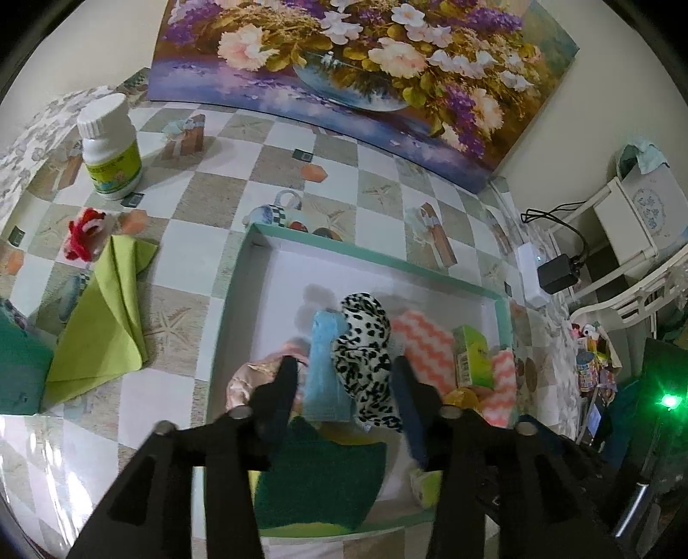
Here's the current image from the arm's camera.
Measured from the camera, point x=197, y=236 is 20.3 cm away.
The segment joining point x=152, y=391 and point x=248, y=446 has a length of 14.0 cm.
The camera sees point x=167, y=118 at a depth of 23.7 cm.
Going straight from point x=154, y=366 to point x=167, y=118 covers 31.9 cm.
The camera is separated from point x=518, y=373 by 29.2 cm.
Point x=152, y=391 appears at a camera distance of 14.7 cm.
